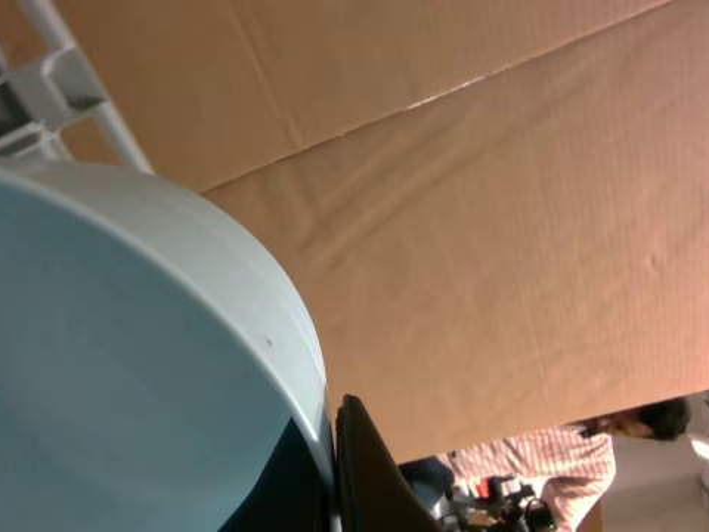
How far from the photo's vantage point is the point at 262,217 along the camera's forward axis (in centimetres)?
39.5

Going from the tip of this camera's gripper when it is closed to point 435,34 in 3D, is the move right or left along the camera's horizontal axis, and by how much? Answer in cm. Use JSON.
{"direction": "right", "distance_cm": 6.1}

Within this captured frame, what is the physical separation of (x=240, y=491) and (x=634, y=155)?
1.212 feet

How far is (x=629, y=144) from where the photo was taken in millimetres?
368

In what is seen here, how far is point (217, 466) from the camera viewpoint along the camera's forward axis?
0.136 m

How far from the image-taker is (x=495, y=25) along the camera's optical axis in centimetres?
32.1

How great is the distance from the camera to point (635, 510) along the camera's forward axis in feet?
13.080

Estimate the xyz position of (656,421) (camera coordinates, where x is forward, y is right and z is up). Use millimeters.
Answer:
(1420, 856, -443)

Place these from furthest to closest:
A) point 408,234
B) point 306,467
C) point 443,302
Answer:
point 443,302 > point 408,234 > point 306,467

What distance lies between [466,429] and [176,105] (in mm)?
445

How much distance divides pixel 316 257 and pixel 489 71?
0.196 m

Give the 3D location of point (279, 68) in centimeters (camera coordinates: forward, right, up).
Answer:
(33.1, -5.2, 13.8)

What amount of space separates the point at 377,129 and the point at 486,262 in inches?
6.03

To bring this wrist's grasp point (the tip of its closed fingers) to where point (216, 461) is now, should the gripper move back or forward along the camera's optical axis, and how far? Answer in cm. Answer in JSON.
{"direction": "forward", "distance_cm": 4.1}

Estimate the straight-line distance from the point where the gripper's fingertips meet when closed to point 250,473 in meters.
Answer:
0.052

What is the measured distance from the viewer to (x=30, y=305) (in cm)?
11.9

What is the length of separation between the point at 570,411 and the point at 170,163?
1.564ft

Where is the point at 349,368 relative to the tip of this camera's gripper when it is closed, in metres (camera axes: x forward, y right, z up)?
(0.398, 0.001, -0.071)

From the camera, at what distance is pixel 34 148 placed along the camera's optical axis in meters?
0.231

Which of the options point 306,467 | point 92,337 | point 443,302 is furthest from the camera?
point 443,302

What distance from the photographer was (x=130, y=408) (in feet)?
0.437

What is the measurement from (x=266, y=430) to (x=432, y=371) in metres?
0.389

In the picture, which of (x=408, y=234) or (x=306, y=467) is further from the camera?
(x=408, y=234)

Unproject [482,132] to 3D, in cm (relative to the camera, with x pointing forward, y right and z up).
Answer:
(36.0, 9.4, 9.9)

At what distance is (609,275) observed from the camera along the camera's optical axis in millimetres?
433

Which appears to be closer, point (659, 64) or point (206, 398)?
point (206, 398)
